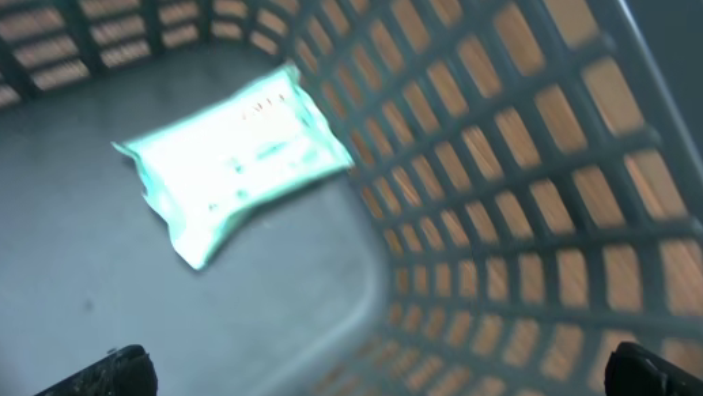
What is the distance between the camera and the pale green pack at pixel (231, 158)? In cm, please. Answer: around 28.9 centimetres
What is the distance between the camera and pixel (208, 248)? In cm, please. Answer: around 28.9 centimetres
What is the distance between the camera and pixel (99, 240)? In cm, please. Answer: around 27.8 centimetres
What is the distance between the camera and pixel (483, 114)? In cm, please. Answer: around 20.5 centimetres
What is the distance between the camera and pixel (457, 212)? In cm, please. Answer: around 24.9 centimetres
